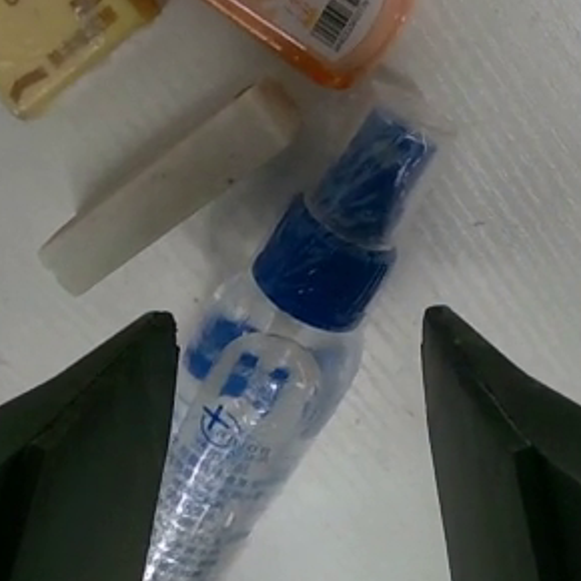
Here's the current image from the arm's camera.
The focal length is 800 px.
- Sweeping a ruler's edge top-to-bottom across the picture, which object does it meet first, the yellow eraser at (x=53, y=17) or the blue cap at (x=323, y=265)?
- The yellow eraser.
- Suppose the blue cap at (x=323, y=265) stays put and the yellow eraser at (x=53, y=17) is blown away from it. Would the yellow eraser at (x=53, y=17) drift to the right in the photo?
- No.
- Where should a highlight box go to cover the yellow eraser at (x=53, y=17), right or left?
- Left.
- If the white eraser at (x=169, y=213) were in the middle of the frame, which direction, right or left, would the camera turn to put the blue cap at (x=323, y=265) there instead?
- Right.
